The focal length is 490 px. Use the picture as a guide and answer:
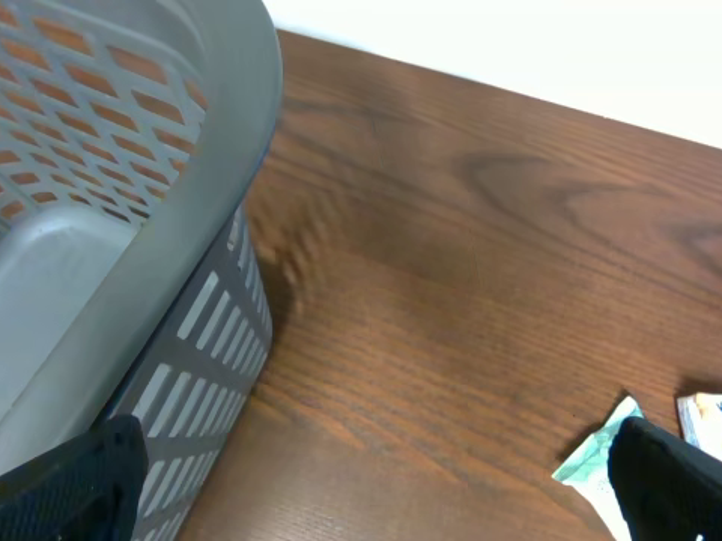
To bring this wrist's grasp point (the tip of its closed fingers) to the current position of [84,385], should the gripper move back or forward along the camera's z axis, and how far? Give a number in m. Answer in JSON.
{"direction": "forward", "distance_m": 0.028}

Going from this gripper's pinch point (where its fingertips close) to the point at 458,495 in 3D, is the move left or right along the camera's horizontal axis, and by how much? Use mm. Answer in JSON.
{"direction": "right", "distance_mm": 69}

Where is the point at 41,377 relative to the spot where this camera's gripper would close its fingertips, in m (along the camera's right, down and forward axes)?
(-0.082, -0.007, 0.029)

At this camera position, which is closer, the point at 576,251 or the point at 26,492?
the point at 26,492

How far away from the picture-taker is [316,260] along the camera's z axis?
1.360 ft

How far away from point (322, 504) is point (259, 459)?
5.6 cm

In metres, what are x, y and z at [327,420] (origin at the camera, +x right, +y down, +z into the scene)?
(-0.025, 0.113, 0.368)

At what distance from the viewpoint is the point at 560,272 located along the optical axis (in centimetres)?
40.8

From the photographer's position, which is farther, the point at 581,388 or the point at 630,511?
the point at 581,388

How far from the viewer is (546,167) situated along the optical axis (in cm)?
44.5

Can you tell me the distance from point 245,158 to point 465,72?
1.309ft

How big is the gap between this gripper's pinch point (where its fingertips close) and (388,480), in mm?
285

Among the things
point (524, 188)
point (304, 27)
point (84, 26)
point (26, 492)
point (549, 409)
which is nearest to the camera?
point (26, 492)

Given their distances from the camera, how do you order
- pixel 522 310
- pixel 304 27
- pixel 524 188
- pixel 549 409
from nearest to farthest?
pixel 549 409 → pixel 522 310 → pixel 524 188 → pixel 304 27

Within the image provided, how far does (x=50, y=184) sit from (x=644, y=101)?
51.1 cm

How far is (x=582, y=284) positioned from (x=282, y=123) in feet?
1.010

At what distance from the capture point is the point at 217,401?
0.926ft

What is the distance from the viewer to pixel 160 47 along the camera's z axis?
0.201 m

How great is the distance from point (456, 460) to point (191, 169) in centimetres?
29.8

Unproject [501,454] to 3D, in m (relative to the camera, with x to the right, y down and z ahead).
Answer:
(0.104, 0.137, 0.358)

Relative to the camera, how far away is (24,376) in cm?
37.3

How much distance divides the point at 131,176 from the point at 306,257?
0.149 meters

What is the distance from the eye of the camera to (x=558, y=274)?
0.407 metres

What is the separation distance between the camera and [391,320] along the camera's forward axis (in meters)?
0.395

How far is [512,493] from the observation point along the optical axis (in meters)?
0.348

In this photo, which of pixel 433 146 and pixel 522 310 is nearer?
pixel 522 310

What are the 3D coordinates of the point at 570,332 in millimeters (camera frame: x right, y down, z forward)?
(169, 50, 389)
